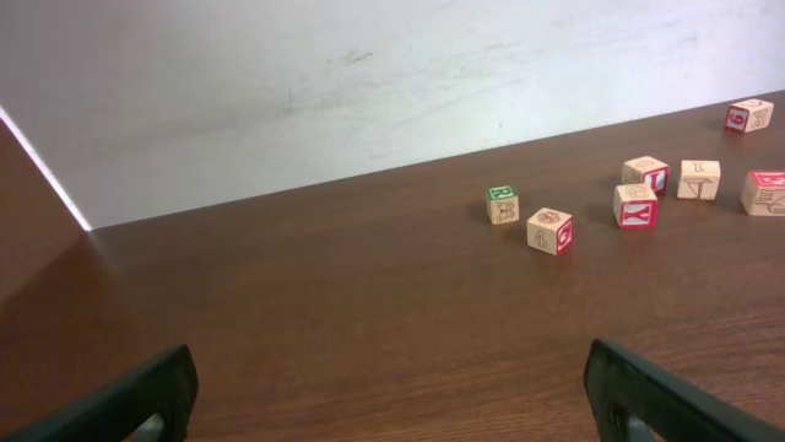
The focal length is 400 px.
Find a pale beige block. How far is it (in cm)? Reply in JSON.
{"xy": [699, 179], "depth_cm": 38.6}
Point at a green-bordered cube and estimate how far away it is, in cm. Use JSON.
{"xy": [499, 195], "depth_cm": 42.6}
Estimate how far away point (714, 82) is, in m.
0.569
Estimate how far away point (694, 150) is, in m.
0.481
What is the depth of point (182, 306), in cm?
42.5
